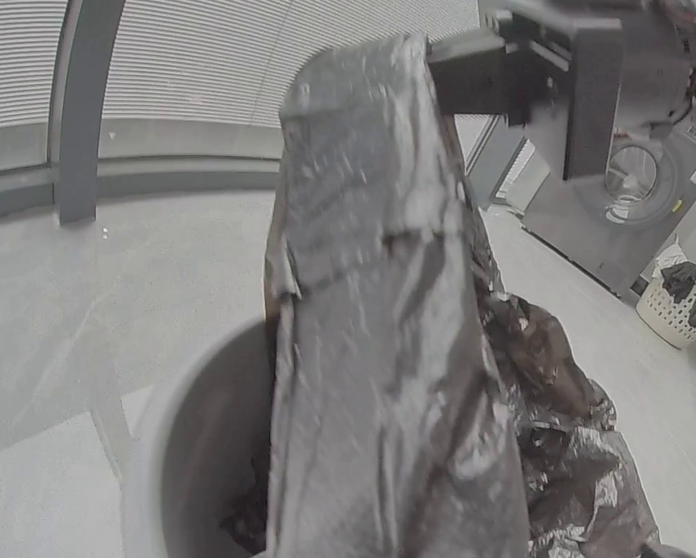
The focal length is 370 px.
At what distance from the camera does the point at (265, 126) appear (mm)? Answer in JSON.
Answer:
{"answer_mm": 928}
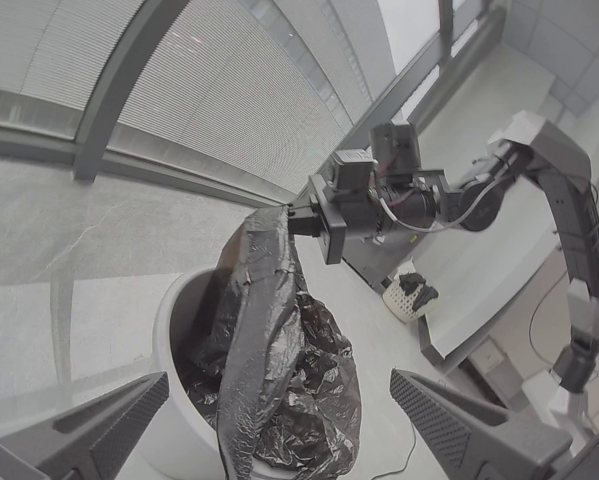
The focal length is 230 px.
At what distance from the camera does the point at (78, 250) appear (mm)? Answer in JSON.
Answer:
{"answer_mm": 356}
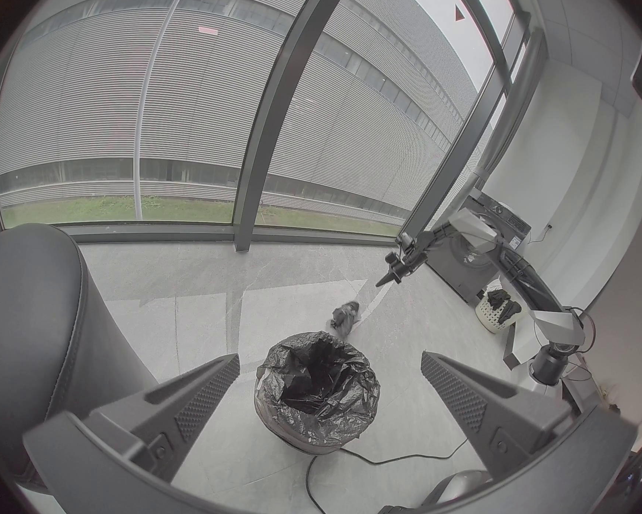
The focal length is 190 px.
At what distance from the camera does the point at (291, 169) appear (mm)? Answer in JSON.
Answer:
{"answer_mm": 887}
